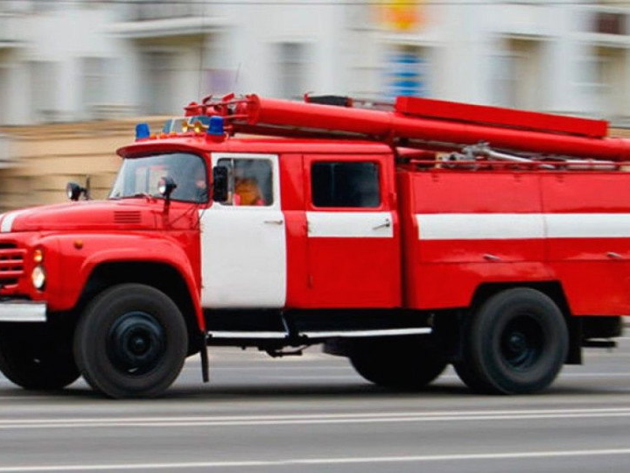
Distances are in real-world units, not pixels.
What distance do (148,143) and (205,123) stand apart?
0.55 meters

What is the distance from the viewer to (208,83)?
42.4 metres

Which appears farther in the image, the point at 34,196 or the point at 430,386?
the point at 34,196

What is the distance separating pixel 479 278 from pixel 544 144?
5.58 ft

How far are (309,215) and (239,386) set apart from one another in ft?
7.51

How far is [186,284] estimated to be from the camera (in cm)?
1414

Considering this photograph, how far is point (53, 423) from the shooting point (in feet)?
38.7

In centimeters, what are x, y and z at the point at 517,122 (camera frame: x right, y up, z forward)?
(190, 107, 1646)

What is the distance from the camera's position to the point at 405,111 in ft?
51.9

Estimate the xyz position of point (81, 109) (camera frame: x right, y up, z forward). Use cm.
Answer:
(-583, 316, 4374)

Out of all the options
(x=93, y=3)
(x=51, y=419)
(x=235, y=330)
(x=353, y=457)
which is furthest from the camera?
(x=93, y=3)

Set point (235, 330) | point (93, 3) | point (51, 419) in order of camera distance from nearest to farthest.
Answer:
point (51, 419), point (235, 330), point (93, 3)

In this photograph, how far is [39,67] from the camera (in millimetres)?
44413

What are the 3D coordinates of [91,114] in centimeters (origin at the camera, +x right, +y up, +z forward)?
(-556, 303, 4349)

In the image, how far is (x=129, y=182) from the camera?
15.0 m

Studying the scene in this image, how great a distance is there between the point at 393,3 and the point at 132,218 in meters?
29.1

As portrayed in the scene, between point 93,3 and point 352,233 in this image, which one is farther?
point 93,3

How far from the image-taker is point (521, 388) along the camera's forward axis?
15.5 meters

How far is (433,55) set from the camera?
42.8m

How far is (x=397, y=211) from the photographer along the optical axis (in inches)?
601

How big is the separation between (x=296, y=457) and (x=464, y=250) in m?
5.48

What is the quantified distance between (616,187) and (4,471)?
8.43m

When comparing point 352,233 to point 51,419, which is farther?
point 352,233
